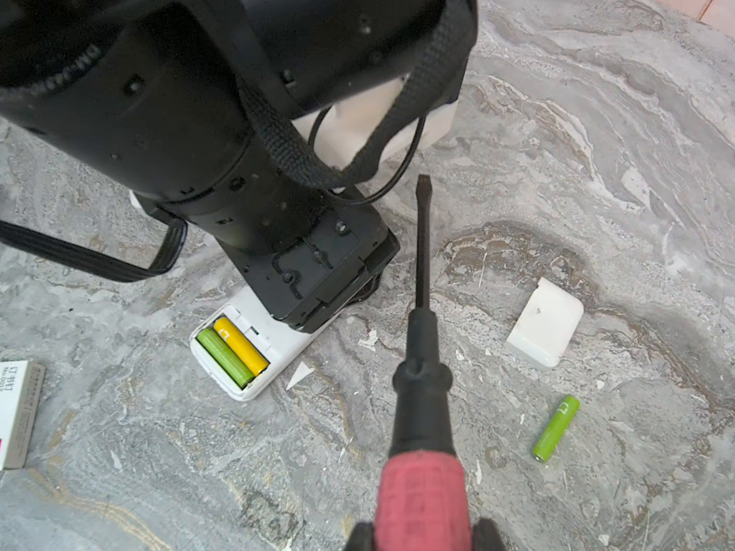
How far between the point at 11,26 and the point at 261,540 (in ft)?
0.766

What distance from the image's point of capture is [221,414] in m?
0.267

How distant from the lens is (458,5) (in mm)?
107

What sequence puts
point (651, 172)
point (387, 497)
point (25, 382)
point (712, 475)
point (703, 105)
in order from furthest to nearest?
point (703, 105)
point (651, 172)
point (25, 382)
point (712, 475)
point (387, 497)

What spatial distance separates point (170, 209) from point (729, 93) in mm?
466

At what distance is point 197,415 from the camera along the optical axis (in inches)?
10.52

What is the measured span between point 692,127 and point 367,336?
33.1 cm

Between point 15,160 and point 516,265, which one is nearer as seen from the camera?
point 516,265

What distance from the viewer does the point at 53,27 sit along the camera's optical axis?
0.100 m

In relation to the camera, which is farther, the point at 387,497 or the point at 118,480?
the point at 118,480

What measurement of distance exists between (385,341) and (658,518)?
0.195 m

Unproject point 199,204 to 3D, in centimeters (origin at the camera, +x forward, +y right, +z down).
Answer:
(15.5, -5.6, -2.2)

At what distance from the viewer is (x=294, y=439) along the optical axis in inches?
10.14

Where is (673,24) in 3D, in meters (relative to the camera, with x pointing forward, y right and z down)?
(0.396, 0.303, -0.232)

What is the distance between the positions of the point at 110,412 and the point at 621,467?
31.4 centimetres

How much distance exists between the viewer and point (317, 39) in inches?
4.26

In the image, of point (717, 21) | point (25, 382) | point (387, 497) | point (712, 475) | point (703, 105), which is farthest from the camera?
point (717, 21)

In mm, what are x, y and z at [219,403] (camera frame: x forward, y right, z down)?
(270, -89, 75)

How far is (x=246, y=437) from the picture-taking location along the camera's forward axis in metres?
0.260

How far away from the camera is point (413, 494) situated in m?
0.079

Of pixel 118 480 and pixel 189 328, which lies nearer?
pixel 118 480

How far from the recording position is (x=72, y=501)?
9.92 inches

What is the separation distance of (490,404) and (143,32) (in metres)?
0.237
